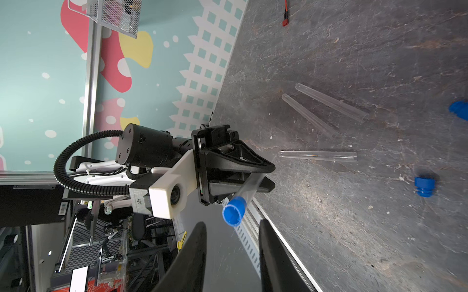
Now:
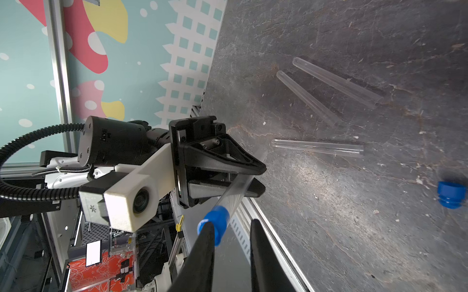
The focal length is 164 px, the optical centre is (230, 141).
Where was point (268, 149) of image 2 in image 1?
[274, 160]
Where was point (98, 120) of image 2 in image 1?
moved
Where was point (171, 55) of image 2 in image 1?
[186, 79]
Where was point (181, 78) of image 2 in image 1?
[192, 99]
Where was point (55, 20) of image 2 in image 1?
[94, 48]
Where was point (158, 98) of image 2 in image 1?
[171, 116]
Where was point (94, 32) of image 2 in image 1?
[123, 58]
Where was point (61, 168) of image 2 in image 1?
[90, 171]
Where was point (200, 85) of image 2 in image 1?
[209, 105]
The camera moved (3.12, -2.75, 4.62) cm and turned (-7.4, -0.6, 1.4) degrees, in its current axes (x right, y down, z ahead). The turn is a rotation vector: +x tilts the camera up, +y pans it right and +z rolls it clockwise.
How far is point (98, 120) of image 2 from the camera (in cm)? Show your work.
Same point in image 1: it moved, so can't triangulate
Depth ≈ 19.4 cm
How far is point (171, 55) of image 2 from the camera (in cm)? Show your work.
Same point in image 1: (186, 79)
Lens distortion: small, but non-square pixels can throw off triangulation
Depth ≈ 58.7 cm
